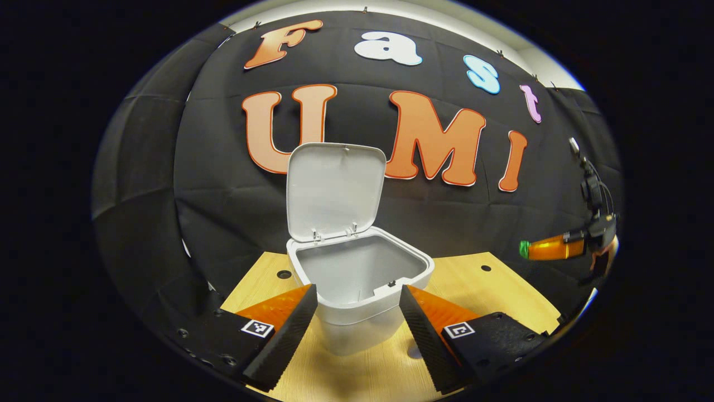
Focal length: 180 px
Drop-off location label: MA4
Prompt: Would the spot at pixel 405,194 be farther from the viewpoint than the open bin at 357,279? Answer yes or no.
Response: Yes.

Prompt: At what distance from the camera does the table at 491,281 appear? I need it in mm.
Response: ~499 millimeters.

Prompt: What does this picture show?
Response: It shows a gripper's view of an open, light grey lidded bin on a wooden table, in front of a black backdrop with large letters.

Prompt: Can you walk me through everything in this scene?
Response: An open pale grey bin with its lid raised stands on a light wooden table, with two black and orange gripper fingers reaching in from the front. Behind it, black cloth covers the wall and carries big colourful letters reading "Fast UMI". On the right, an orange object with a green tip sticks out in front of the dark cloth.

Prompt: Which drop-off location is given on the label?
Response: MA4

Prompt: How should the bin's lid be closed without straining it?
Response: Swing it down gently on its hinges rather than forcing it sideways.

